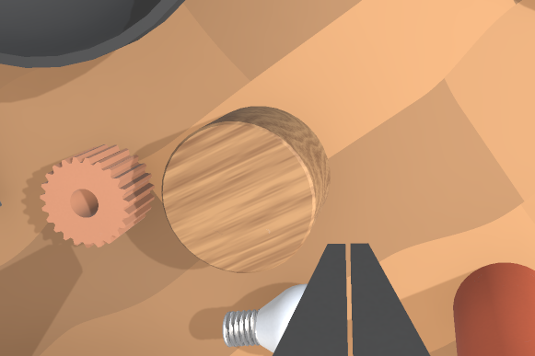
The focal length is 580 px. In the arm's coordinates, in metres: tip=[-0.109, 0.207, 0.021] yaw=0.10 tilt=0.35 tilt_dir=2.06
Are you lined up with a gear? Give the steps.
Gear: pixel (110, 188)
Spot straight below the gripper: (389, 130)
Offset right in the picture ≈ -0.089 m
Offset up in the picture ≈ -0.015 m
Picture right, in the arm's axes = (cos(yaw), sin(yaw)) = (cos(0.10), sin(0.10)) = (0.995, 0.100)
Picture up, in the arm's axes = (-sin(yaw), cos(yaw)) = (-0.100, 0.995)
Move = offset right · picture right + offset up · picture up = -0.089 · (0.995, 0.100) + (-0.015) · (-0.100, 0.995) = (-0.087, -0.024) m
New position = tip + move = (-0.109, 0.207) + (-0.087, -0.024) = (-0.196, 0.183) m
Length of the move = √((-0.087)² + (-0.024)²) = 0.090 m
Lined up (within 0.02 m)? 0.090 ≥ 0.02, so no
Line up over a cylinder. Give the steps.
Cylinder: pixel (246, 189)
Spot straight below the gripper: (389, 130)
Offset right in the picture ≈ -0.040 m
Offset up in the picture ≈ -0.012 m
Picture right, in the arm's axes = (cos(yaw), sin(yaw)) = (cos(0.10), sin(0.10)) = (0.995, 0.100)
Picture up, in the arm's axes = (-sin(yaw), cos(yaw)) = (-0.100, 0.995)
Move = offset right · picture right + offset up · picture up = -0.040 · (0.995, 0.100) + (-0.012) · (-0.100, 0.995) = (-0.039, -0.016) m
New position = tip + move = (-0.109, 0.207) + (-0.039, -0.016) = (-0.148, 0.191) m
Length of the move = √((-0.039)² + (-0.016)²) = 0.042 m
Lined up before the move (within 0.02 m)? 0.042 ≥ 0.02, so no
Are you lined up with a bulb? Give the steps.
Bulb: pixel (262, 321)
Spot straight below the gripper: (389, 130)
Offset right in the picture ≈ -0.040 m
Offset up in the picture ≈ -0.060 m
Picture right, in the arm's axes = (cos(yaw), sin(yaw)) = (cos(0.10), sin(0.10)) = (0.995, 0.100)
Picture up, in the arm's axes = (-sin(yaw), cos(yaw)) = (-0.100, 0.995)
Move = offset right · picture right + offset up · picture up = -0.040 · (0.995, 0.100) + (-0.060) · (-0.100, 0.995) = (-0.034, -0.064) m
New position = tip + move = (-0.109, 0.207) + (-0.034, -0.064) = (-0.143, 0.143) m
Length of the move = √((-0.034)² + (-0.064)²) = 0.072 m
Lined up (within 0.02 m)? 0.072 ≥ 0.02, so no
